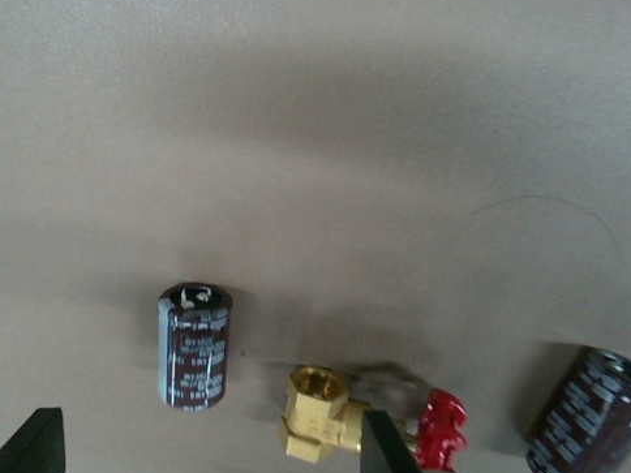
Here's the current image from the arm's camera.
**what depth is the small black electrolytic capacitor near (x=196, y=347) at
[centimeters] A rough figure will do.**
20

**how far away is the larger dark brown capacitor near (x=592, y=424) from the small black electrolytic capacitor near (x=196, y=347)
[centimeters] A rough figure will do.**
17

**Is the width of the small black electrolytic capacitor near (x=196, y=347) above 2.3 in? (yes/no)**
No

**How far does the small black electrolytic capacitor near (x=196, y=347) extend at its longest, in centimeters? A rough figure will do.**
5

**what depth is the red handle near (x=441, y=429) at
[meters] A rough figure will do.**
0.20

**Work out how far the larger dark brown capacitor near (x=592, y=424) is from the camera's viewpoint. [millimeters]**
210

